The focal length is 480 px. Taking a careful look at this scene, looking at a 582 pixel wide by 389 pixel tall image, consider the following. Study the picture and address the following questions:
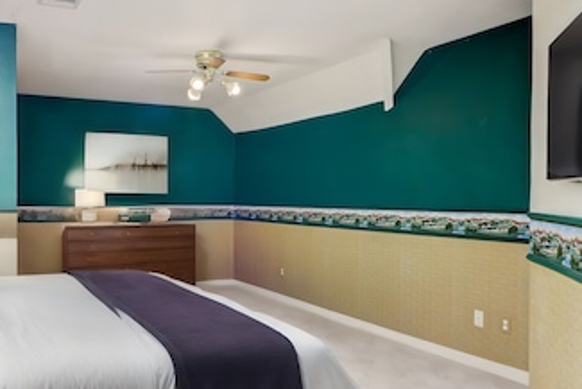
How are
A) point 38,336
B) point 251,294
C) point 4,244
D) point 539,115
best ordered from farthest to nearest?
point 251,294, point 4,244, point 539,115, point 38,336

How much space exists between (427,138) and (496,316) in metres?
1.50

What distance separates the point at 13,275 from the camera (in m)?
3.45

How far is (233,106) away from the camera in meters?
6.44

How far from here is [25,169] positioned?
5.46 meters

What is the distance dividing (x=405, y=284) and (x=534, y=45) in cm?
235

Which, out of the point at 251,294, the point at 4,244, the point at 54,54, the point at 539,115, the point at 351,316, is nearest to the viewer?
the point at 539,115

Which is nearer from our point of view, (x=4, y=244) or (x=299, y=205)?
(x=4, y=244)

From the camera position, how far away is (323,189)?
551cm

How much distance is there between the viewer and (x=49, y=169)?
18.5 feet

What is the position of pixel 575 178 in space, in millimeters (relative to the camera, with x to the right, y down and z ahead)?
(998, -57, 1979)

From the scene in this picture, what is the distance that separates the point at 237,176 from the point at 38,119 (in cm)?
285

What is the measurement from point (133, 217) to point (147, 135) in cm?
114

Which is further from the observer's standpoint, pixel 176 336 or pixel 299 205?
pixel 299 205

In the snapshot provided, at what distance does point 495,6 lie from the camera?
3.53 m

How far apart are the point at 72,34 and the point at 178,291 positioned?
7.67ft

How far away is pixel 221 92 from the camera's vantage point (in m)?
5.85

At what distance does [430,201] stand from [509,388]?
4.91 ft

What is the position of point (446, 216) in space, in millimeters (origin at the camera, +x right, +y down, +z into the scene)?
(1195, 177, 4190)

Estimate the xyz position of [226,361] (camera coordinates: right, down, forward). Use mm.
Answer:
(-260, 641, 1835)

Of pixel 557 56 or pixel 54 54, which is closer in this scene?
pixel 557 56

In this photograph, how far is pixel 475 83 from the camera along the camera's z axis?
13.2ft

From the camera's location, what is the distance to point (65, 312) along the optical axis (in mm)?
2234
